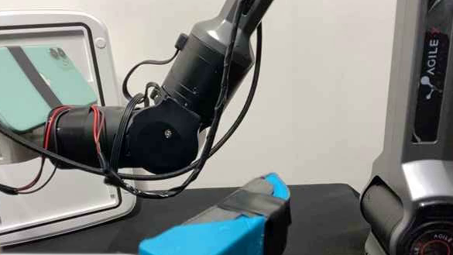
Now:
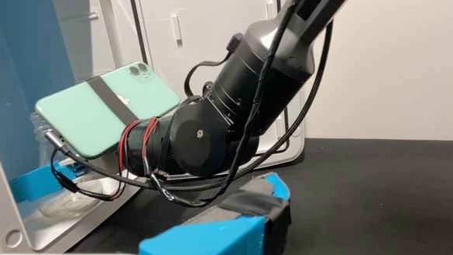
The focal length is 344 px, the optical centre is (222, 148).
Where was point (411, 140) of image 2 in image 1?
[228, 188]
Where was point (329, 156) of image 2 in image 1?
[161, 208]
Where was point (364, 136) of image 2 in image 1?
[194, 186]
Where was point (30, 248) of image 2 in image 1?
out of view
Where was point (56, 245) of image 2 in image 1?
out of view
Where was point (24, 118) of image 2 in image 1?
out of view
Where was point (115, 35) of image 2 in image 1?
out of view
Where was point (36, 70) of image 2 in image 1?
out of view
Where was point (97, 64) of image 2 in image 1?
out of view
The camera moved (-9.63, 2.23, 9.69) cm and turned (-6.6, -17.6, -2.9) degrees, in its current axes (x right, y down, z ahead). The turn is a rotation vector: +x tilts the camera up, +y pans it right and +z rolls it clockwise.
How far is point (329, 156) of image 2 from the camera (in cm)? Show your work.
Same point in image 1: (161, 208)
Lens distortion: small
With the camera's turn undone = (161, 208) rotated by (6.6, 17.6, 2.9) degrees = (266, 167)
Disparity in x = 266 - 329 = -63 px
Pixels from centre = 266 - 222 = 44 px
Depth = (focal length * move right - pixels from centre * move ahead) / disparity = (344 * (-9.63) - 44 * 9.69) / (-63) = (-3312.72 - 426.36) / (-63) = -3739.08 / (-63) = 59.4 cm
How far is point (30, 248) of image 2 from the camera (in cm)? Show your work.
Same point in image 1: out of view, so can't triangulate
Depth: about 38.5 cm
